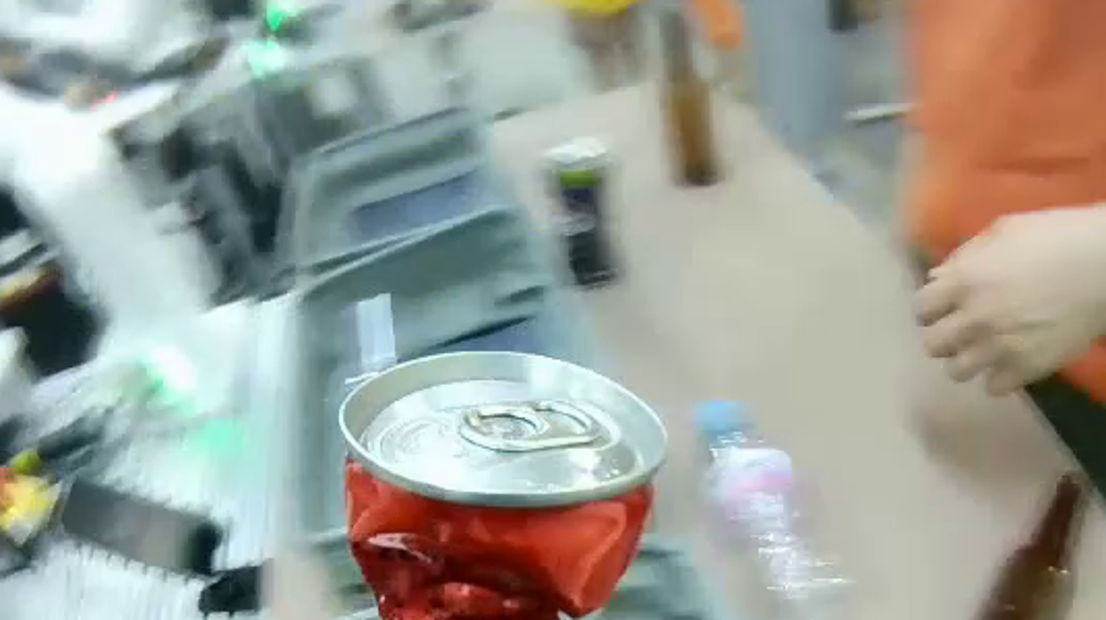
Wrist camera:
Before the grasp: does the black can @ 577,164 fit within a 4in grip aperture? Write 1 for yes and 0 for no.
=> 1
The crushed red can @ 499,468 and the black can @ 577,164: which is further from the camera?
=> The black can is more distant.
